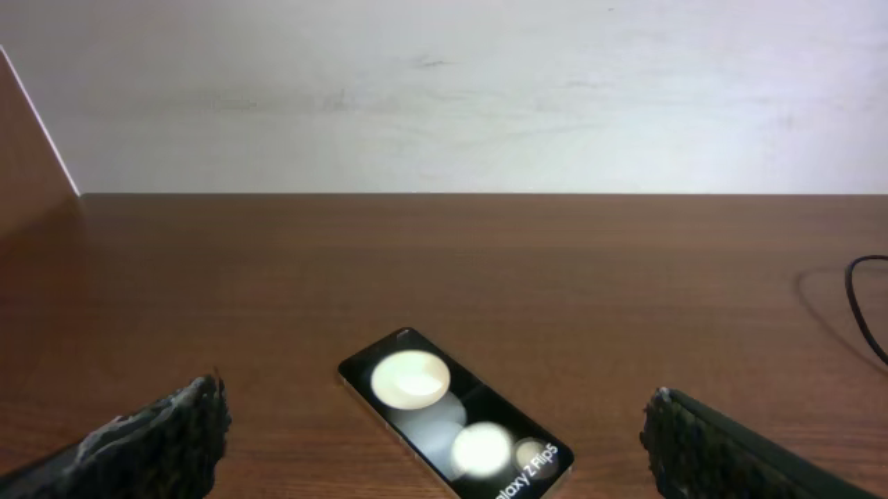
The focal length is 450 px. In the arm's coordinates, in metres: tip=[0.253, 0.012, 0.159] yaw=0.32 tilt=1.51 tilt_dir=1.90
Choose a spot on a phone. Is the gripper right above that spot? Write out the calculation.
Phone: pixel (486, 448)
Spot straight below the gripper: below the picture
Error right in the picture ~ 0.020 m
Error up in the picture ~ 0.115 m
Picture right, in the arm's axes = (cos(yaw), sin(yaw)) = (cos(0.32), sin(0.32)) = (0.949, 0.315)
Picture up, in the arm's axes = (-sin(yaw), cos(yaw)) = (-0.315, 0.949)
Move = error right * picture right + error up * picture up = 0.020 * (0.949, 0.315) + 0.115 * (-0.315, 0.949) = (-0.017, 0.115) m
Target = tip + move = (0.253, 0.012) + (-0.017, 0.115) = (0.236, 0.127) m
Length of the move = sqrt((-0.017)**2 + 0.115**2) = 0.116 m
Lined up (within 0.02 m)? 0.116 >= 0.02, so no
